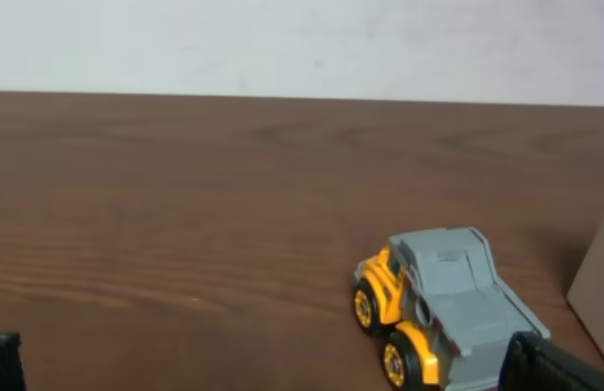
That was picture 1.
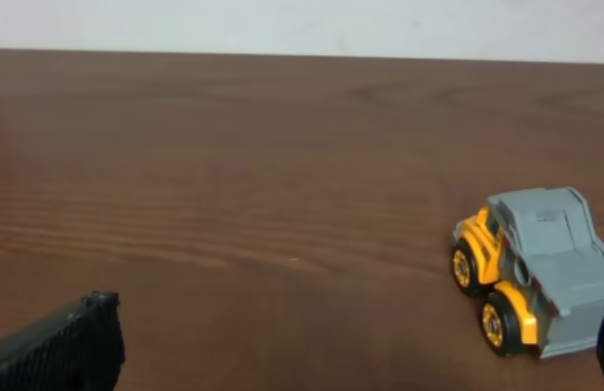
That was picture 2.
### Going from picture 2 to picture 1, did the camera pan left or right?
right

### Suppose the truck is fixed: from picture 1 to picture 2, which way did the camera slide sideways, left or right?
left

